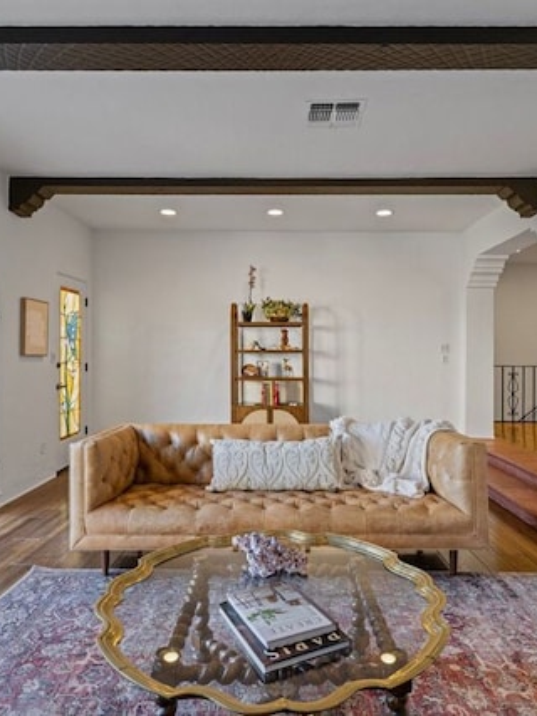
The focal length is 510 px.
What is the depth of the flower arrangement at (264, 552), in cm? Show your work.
Endpoints: (233, 549), (307, 549)
Real span ≈ 30.9 cm
Apparent span = 307 − 233 = 74 px
Distance from the camera = focal length × real span / apparent span = 510 × 30.9 / 74 = 213.0 cm
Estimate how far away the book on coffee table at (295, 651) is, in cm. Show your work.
Endpoints: (222, 613), (351, 643)
Real span ≈ 39.8 cm
Apparent span = √((351 − 222)² + (643 − 613)²) = 132 px
Distance from the camera = focal length × real span / apparent span = 510 × 39.8 / 132 = 153.8 cm
